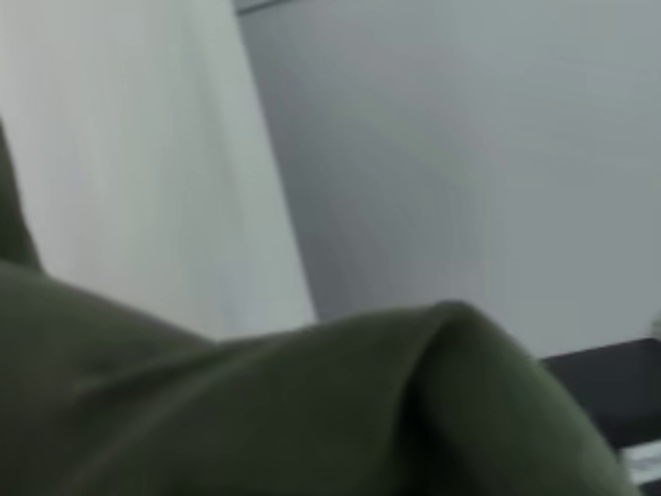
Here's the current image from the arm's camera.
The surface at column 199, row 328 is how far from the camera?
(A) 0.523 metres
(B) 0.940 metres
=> (A)
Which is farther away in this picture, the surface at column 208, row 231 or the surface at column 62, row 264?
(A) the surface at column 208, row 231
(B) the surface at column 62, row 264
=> (A)
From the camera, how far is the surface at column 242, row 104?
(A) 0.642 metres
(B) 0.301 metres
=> (A)
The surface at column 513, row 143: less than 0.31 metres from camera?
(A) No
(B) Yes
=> (A)
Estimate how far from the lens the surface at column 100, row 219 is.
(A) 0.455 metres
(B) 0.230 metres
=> (A)
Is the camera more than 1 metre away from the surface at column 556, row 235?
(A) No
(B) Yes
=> (A)
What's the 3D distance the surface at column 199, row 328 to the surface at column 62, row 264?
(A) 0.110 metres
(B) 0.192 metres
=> (A)
